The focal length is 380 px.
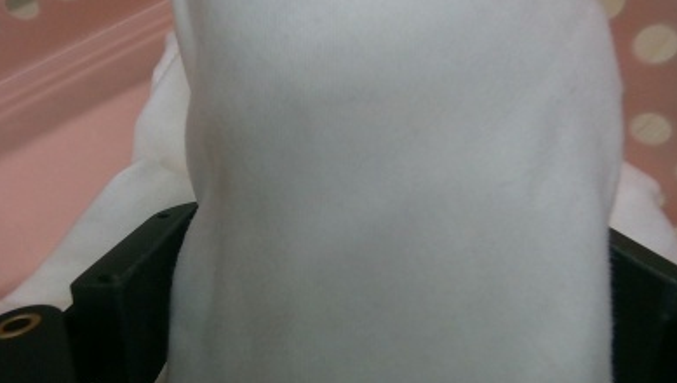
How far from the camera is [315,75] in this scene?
46mm

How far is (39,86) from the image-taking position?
138 millimetres

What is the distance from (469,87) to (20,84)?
16.4 cm

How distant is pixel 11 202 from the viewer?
0.413ft

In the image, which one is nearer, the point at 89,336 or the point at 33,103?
the point at 89,336

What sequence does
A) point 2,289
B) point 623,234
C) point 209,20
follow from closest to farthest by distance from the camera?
point 209,20 → point 623,234 → point 2,289

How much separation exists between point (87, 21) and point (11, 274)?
0.306 ft

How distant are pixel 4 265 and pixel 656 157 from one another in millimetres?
195

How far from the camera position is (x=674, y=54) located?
0.275 ft

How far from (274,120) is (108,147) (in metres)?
0.114

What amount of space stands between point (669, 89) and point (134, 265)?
0.391ft

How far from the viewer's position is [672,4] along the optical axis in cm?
8.0

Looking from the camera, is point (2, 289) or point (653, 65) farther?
point (2, 289)

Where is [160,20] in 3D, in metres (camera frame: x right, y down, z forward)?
(-0.070, -0.068, 0.148)

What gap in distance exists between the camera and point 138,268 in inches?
2.52

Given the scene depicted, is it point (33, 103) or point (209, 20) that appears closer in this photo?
point (209, 20)

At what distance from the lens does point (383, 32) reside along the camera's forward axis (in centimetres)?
4.6

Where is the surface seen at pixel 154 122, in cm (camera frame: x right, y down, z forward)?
(-4.5, -1.7, 9.2)

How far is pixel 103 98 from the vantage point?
0.138m

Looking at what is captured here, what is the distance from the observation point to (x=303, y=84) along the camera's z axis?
46 mm

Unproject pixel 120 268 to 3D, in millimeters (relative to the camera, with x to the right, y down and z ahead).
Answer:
(-37, 13, 63)

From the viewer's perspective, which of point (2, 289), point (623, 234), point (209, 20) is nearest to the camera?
point (209, 20)
